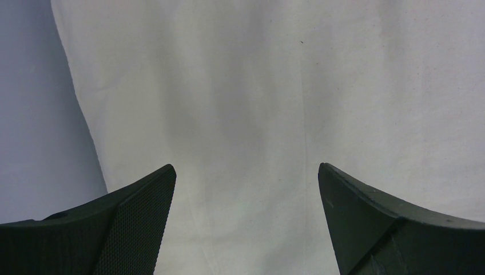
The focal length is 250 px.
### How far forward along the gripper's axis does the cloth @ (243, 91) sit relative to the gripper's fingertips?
The cloth @ (243, 91): 9.1 centimeters.

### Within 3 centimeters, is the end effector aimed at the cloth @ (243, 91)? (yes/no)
yes

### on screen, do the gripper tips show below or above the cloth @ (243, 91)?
The gripper tips appear below the cloth @ (243, 91) in the photo.

